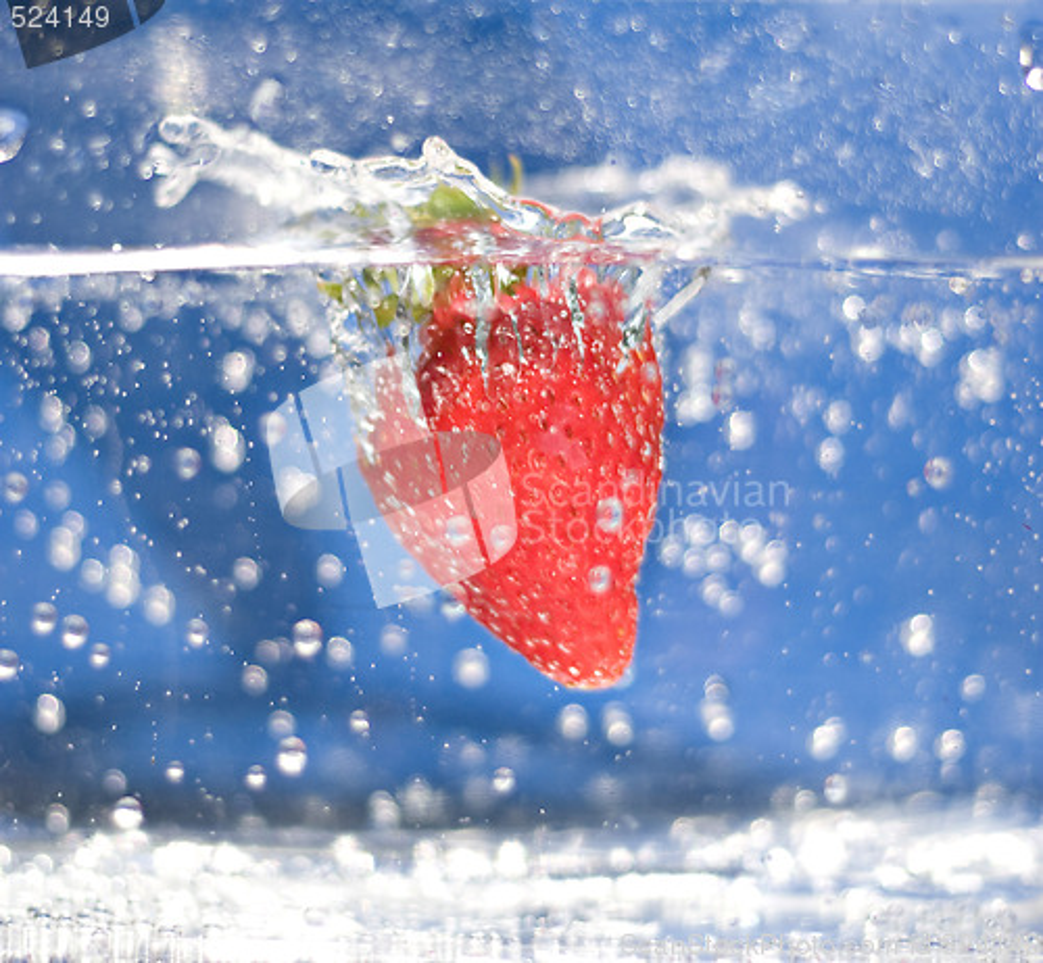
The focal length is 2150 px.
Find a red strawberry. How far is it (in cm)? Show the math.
Location: (555, 461)
Edges: (530, 286), (589, 686)
Apparent span = √((589 − 530)² + (686 − 286)²) = 404 px
Physical span ≈ 4.0 cm
Distance = focal length × physical span / apparent span = 2150 × 4.0 / 404 = 21.3 cm
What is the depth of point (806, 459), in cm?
20.9
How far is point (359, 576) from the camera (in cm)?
21.1
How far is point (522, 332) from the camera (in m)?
0.212
